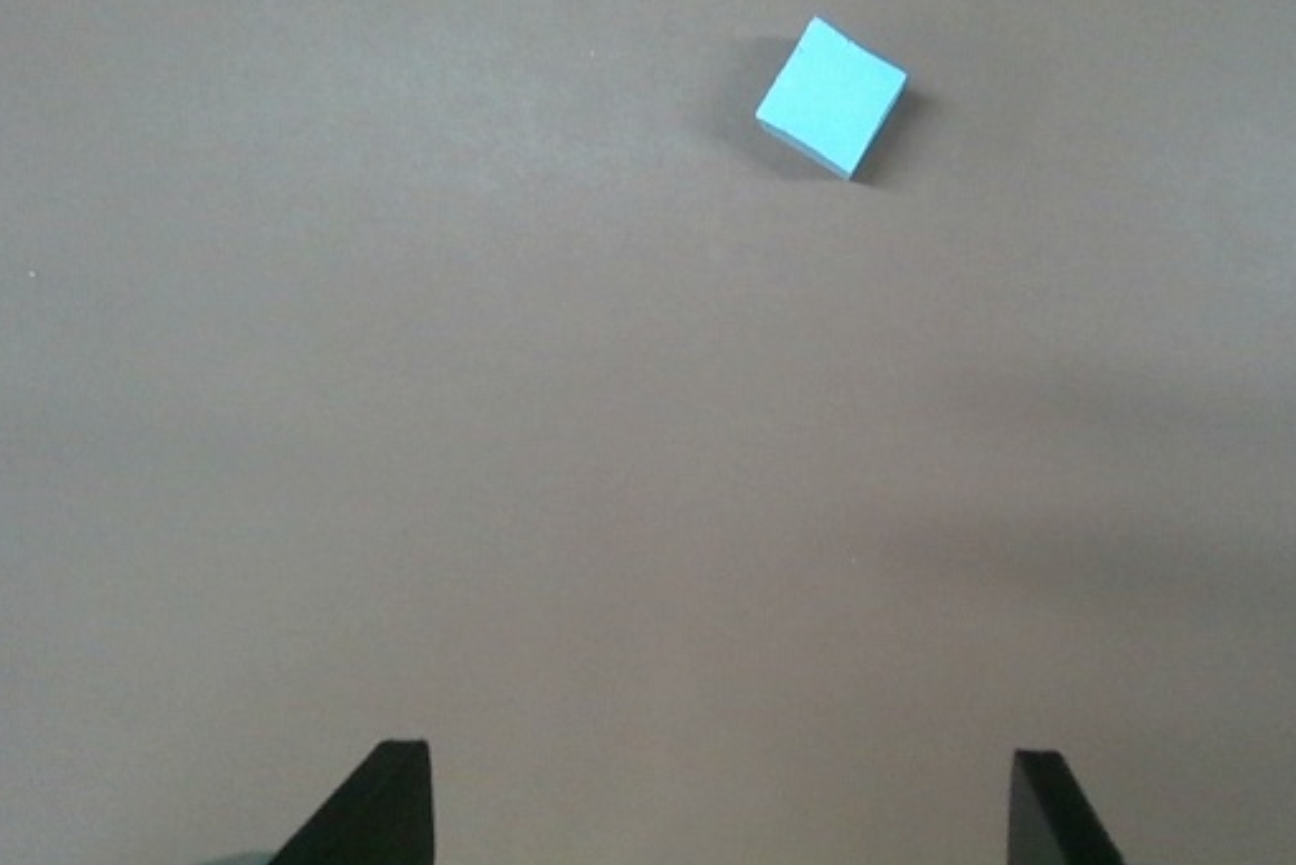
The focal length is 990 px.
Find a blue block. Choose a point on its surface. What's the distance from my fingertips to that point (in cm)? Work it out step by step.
Where the fingertips would meet: at (722, 806), depth ≈ 16.4 cm
Blue block: at (828, 97), depth ≈ 51.8 cm
Forward = object depth − fingertip depth = 51.8 − 16.4 = 35.4 cm
Right of the fingertips ≈ 3.4 cm
Down from the fingertips ≈ -24.0 cm
Straight-line distance = √(forward² + right² + down²) = √(35.4² + 3.4² + (-24.0)²) = 42.9 cm
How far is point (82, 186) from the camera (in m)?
0.61
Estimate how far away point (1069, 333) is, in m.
0.60
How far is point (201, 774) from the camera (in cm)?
67.9
